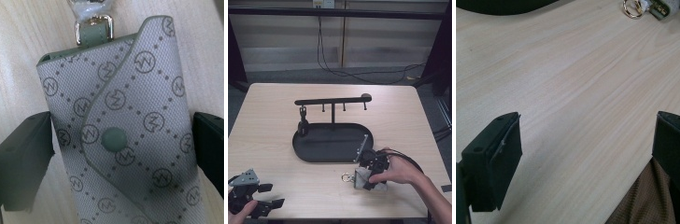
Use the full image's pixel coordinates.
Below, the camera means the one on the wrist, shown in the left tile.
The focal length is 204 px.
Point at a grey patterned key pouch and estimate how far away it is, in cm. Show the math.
Location: (125, 135)
Opposite edges: (58, 141), (189, 117)
Span in pixels = √((189 − 58)² + (141 − 117)²) = 133 px
Physical span ≈ 6.0 cm
Depth = focal length × physical span / span in pixels = 204 × 6.0 / 133 = 9.2 cm
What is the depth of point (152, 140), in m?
0.08
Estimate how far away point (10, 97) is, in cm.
11.7
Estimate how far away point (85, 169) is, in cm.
9.6
